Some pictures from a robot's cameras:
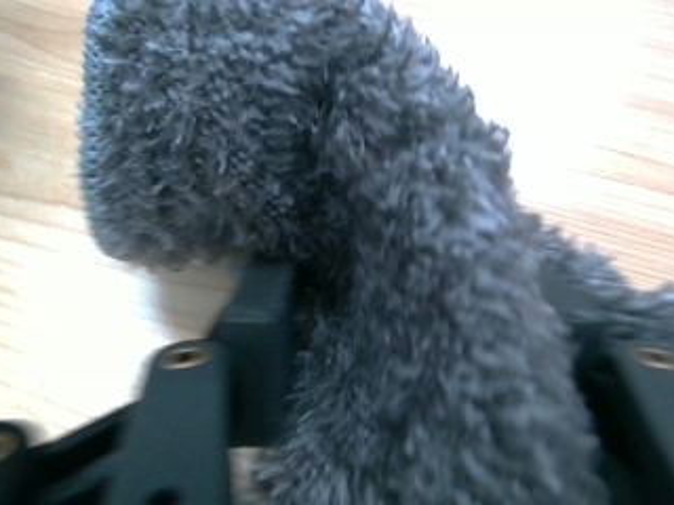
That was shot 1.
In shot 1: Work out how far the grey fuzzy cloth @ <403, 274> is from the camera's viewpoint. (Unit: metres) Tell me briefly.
I'd say 0.057 m.

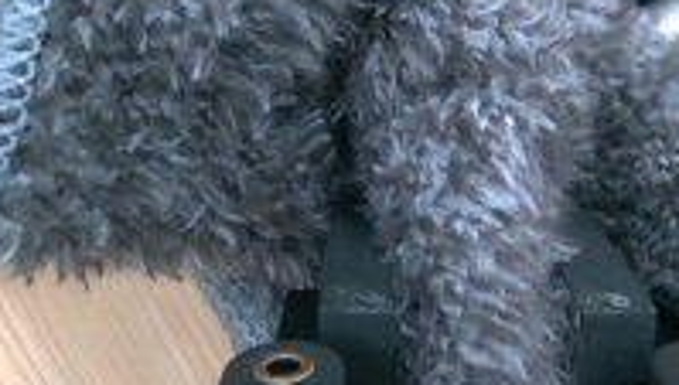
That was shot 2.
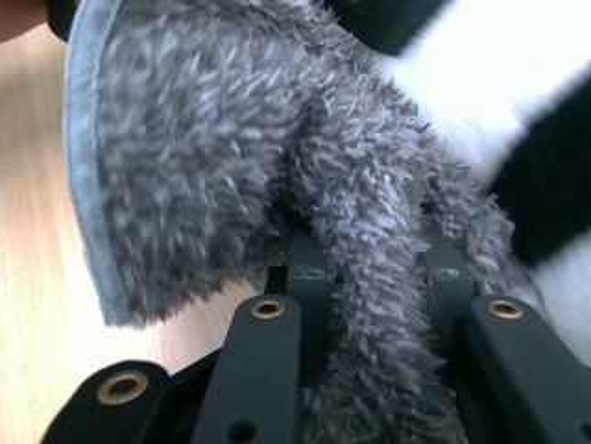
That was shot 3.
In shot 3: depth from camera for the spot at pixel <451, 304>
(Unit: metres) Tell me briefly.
The depth is 0.074 m.

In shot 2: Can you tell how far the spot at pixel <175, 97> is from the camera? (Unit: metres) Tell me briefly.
Its depth is about 0.096 m.

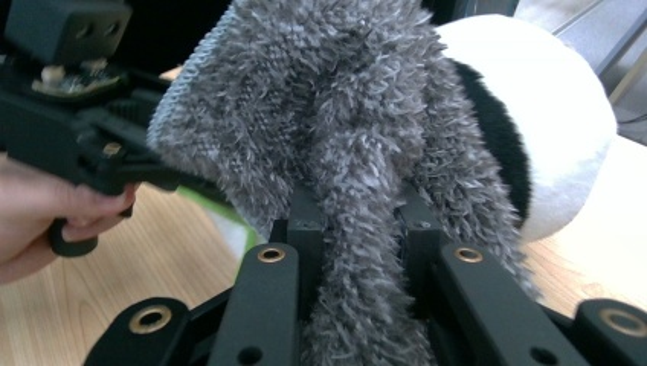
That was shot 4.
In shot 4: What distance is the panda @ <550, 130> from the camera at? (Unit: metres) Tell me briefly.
Its depth is about 0.147 m.

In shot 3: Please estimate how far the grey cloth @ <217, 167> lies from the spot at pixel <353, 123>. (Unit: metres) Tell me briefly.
Approximately 0.031 m.

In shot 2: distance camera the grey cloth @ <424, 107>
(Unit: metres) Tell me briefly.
About 0.088 m from the camera.

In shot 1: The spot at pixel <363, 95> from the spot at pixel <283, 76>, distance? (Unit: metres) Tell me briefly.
I'd say 0.013 m.

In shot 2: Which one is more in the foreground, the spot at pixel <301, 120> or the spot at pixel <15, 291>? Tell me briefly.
Looks like the spot at pixel <301, 120>.

